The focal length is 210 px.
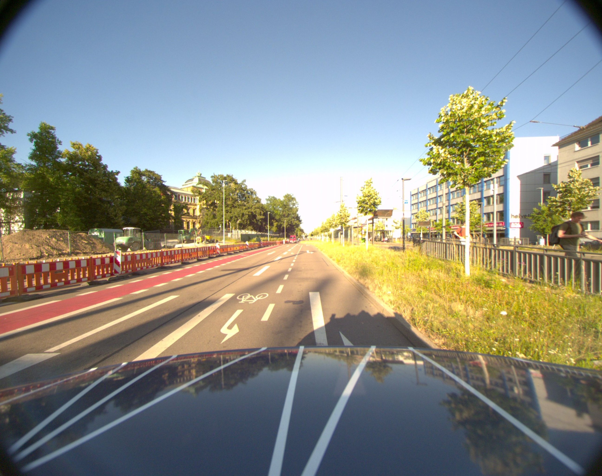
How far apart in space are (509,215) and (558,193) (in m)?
29.7

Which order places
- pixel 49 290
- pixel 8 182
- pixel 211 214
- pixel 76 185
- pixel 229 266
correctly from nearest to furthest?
pixel 49 290, pixel 229 266, pixel 76 185, pixel 8 182, pixel 211 214

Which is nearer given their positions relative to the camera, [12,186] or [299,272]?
[299,272]

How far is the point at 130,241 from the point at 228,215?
41284mm

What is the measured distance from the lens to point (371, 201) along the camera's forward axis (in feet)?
49.1

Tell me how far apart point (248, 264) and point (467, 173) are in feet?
39.7

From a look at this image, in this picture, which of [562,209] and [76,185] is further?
[76,185]

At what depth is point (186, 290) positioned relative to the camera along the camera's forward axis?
285 inches

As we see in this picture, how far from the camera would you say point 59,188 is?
30950mm

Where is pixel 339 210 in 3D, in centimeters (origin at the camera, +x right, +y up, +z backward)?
(450, 352, -2530)

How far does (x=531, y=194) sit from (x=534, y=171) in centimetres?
410

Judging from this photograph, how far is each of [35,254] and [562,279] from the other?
84.2ft

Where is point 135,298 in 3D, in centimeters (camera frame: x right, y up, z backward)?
(-515, -179, -651)

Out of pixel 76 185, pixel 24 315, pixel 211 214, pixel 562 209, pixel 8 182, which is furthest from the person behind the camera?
pixel 211 214

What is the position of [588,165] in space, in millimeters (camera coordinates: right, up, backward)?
(37679, 9808, -27856)

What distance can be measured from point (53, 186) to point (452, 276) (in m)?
48.4

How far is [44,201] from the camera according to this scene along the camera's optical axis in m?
29.8

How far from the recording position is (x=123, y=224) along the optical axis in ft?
135

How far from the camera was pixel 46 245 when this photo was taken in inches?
605

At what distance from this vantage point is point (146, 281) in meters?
9.50

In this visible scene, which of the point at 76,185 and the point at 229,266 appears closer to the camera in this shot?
the point at 229,266

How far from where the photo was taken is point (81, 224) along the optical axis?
32.2 m

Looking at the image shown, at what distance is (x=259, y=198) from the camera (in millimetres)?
70987
